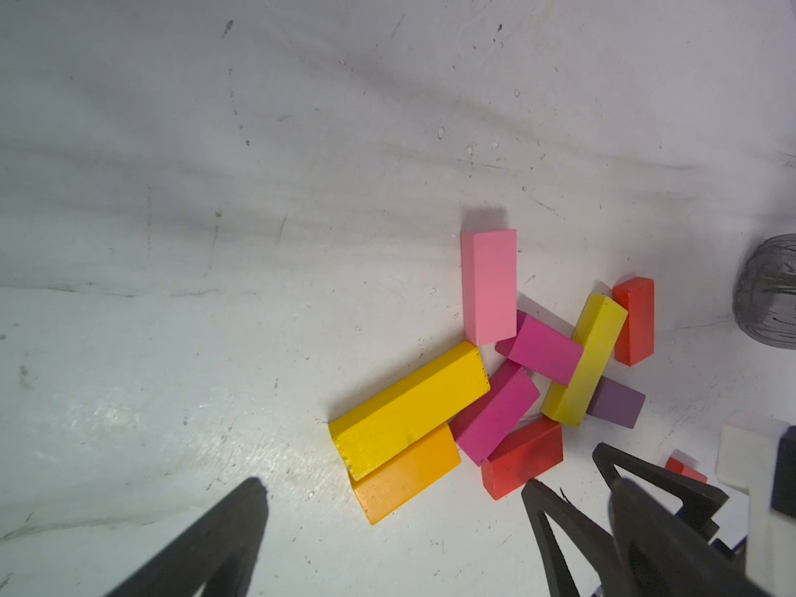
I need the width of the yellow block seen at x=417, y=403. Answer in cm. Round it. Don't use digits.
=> Three centimetres
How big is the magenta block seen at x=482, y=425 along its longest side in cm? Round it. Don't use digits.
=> Six centimetres
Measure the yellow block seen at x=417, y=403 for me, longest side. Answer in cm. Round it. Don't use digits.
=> Nine centimetres
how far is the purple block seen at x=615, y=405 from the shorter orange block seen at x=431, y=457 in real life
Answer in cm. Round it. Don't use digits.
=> Sixteen centimetres
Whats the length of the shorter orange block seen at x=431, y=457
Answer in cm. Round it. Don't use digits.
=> Six centimetres
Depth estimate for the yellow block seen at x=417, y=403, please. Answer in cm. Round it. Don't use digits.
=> Nineteen centimetres
